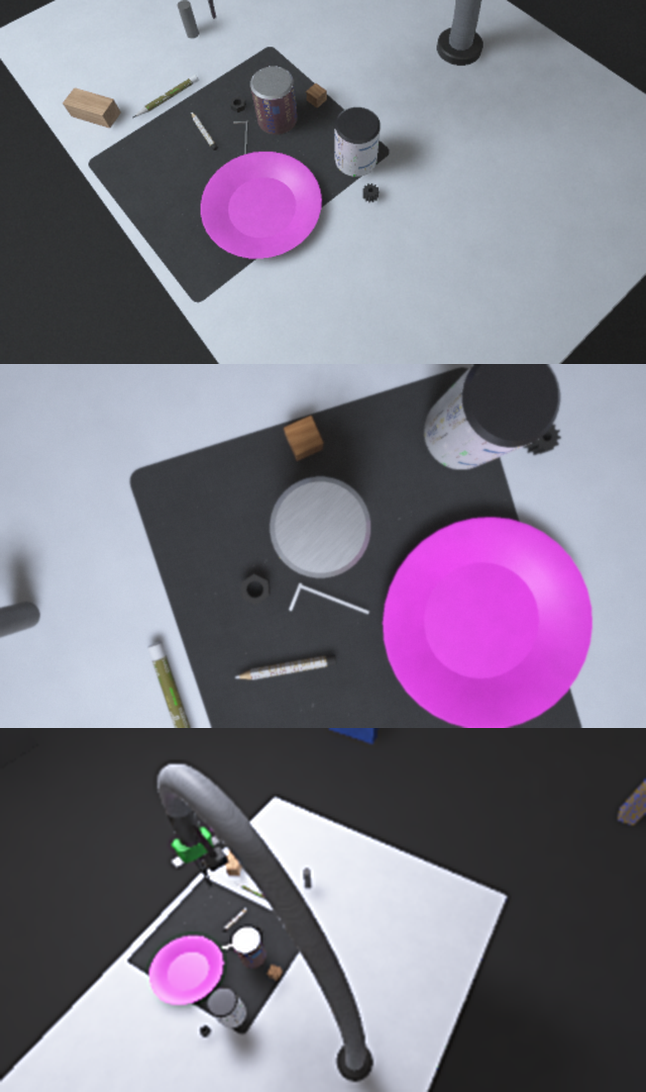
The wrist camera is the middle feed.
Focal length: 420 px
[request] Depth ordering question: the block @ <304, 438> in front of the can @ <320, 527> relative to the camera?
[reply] No
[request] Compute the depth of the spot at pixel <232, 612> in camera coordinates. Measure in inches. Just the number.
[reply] 16.2
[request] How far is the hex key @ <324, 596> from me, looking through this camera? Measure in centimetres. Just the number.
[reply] 41.0
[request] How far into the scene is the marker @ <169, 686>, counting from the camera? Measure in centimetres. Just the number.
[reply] 39.8
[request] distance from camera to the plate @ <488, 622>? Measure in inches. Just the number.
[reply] 16.4
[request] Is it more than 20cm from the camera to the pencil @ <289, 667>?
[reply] Yes
